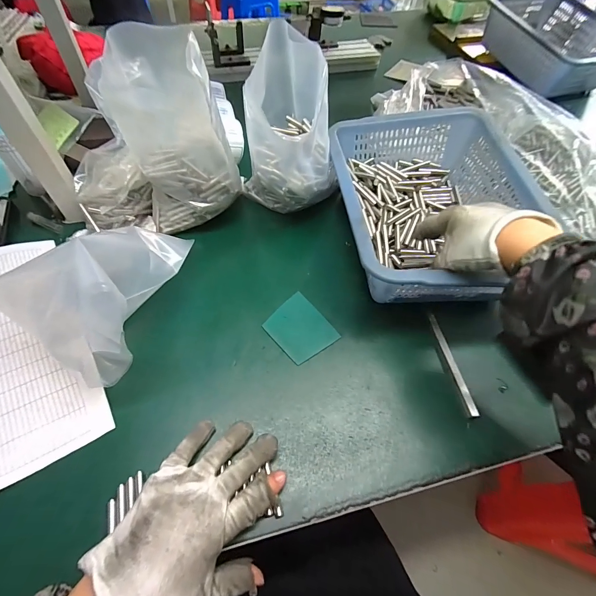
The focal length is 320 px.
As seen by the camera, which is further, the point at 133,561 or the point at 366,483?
the point at 366,483

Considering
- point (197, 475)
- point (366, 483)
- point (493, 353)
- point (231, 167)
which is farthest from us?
point (231, 167)

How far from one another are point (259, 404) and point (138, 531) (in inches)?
5.51

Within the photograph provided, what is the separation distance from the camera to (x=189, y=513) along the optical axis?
0.244 m

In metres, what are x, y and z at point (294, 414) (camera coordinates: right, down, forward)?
(-0.005, 0.118, 0.326)

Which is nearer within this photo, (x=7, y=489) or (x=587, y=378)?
(x=587, y=378)

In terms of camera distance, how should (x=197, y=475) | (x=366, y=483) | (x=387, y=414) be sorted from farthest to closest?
(x=387, y=414)
(x=366, y=483)
(x=197, y=475)

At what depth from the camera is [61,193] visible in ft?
1.371

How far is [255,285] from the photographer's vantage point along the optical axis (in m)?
0.548

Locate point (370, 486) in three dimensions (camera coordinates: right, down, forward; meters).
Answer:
(0.065, 0.170, 0.293)

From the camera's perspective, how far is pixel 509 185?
41.5cm

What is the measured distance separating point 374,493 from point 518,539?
2.605ft

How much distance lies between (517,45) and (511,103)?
0.282 metres

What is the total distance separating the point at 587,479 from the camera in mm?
216

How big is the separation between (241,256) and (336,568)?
1.541 feet

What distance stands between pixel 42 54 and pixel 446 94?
2.841 feet

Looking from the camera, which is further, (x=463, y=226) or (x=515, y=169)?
(x=515, y=169)

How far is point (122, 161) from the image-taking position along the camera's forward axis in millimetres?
431

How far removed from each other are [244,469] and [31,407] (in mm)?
228

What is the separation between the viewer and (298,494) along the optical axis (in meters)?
0.286

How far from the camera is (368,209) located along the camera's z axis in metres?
0.459

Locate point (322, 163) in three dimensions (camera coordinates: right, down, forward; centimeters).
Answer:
(3.1, -17.9, 42.4)

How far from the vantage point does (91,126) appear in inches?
20.75
